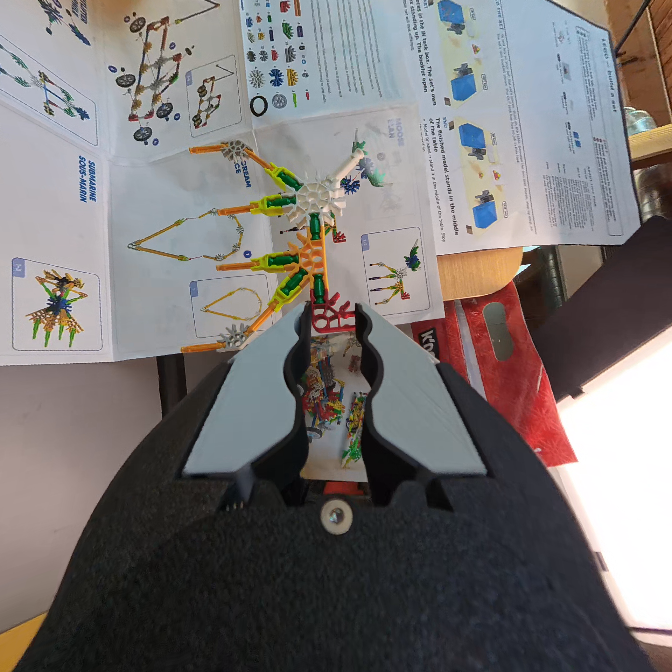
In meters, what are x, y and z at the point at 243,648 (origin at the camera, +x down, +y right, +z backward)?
(0.042, -0.012, -0.038)

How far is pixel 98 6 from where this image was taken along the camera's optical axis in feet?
0.91

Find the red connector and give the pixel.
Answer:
(329, 316)

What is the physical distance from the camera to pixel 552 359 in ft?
1.08

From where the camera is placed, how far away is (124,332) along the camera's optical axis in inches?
9.60

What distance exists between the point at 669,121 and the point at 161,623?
4.56 meters

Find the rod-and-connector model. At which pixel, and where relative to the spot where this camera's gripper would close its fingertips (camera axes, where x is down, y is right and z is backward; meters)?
[309, 232], offset (-0.044, -0.015, -0.006)

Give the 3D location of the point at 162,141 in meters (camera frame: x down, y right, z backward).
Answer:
(-0.183, -0.163, -0.265)

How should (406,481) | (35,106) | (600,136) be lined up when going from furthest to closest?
(600,136)
(35,106)
(406,481)

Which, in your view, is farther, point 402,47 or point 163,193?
point 402,47

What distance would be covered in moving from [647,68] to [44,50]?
15.658 ft

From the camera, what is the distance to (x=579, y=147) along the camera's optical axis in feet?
1.07

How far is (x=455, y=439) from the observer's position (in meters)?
0.07

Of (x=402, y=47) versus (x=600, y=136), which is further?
(x=600, y=136)

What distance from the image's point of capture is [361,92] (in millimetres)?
249

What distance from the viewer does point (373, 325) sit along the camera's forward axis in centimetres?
11.6

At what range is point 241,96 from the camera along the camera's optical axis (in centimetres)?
25.2

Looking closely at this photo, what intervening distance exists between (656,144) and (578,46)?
2471 millimetres

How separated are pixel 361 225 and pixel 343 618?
0.25 metres
